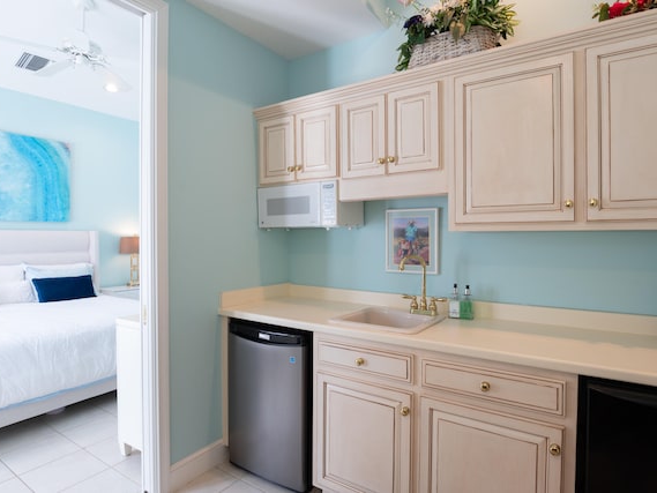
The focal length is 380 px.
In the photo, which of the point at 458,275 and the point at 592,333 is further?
the point at 458,275

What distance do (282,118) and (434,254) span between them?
126cm

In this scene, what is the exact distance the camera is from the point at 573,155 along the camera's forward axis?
151 centimetres

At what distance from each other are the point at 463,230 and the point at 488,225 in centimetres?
11

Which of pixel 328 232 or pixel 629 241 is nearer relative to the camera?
pixel 629 241

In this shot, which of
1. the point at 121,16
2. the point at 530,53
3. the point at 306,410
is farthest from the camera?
the point at 121,16

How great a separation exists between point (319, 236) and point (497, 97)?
1.40 metres

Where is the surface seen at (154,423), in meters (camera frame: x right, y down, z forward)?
(-0.89, 0.90, 1.96)

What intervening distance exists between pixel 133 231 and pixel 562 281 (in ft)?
16.2

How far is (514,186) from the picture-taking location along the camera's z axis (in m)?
1.63

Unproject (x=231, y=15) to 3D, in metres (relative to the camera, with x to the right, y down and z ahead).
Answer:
(-0.56, -1.34, 2.22)

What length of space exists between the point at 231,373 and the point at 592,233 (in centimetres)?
201

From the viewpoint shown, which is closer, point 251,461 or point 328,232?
point 251,461

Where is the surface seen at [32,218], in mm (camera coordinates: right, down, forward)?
(-3214, -301, 4183)

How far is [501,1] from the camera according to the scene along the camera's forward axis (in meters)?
1.98

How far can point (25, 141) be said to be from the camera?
4.14 meters

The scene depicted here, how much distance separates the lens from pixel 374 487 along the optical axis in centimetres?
171

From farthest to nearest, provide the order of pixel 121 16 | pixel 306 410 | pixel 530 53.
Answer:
pixel 121 16, pixel 306 410, pixel 530 53

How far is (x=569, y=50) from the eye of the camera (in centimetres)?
151

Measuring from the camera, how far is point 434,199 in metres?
2.17

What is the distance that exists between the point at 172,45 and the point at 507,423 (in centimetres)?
235

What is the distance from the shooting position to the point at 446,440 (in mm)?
1530

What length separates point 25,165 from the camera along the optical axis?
4.13m
